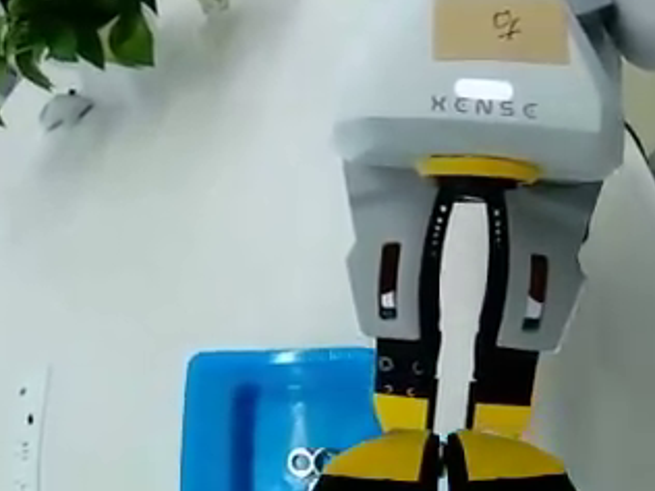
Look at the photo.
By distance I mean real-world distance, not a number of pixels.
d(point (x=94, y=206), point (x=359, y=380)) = 0.378 metres
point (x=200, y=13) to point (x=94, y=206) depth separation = 0.236 metres
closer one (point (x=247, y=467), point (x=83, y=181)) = Point (x=247, y=467)
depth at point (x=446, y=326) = 0.283 metres
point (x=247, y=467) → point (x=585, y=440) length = 0.217 metres
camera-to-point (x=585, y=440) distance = 0.214 metres
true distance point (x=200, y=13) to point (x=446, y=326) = 0.705 metres
